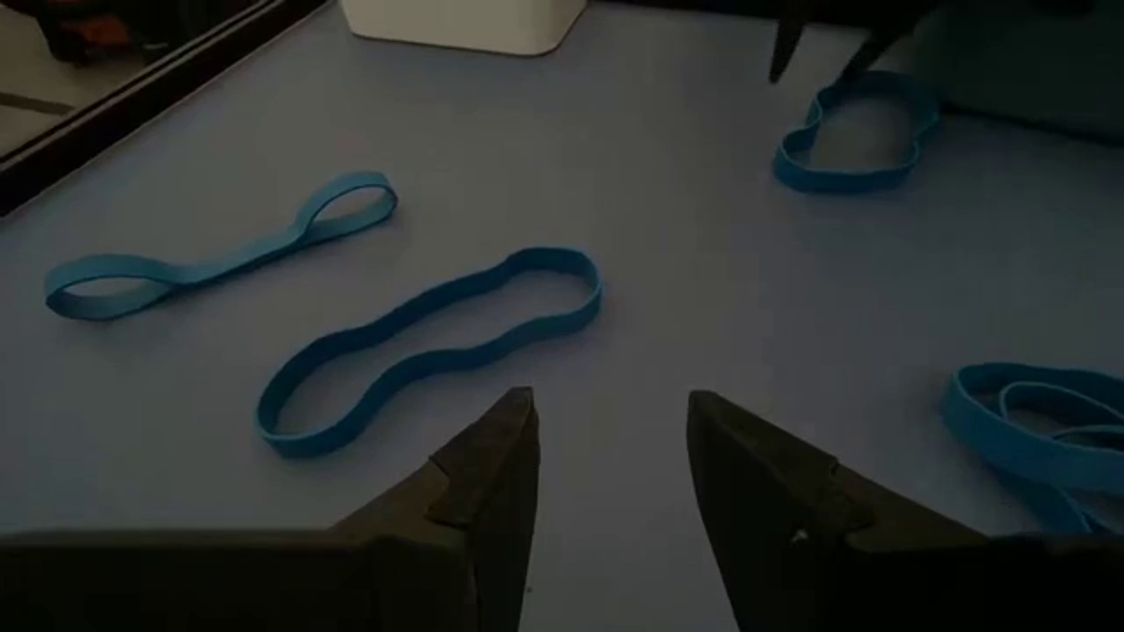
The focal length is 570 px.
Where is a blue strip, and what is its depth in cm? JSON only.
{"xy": [555, 260], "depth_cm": 27.6}
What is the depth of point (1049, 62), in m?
0.321
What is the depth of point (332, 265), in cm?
28.6
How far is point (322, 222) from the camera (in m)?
0.304
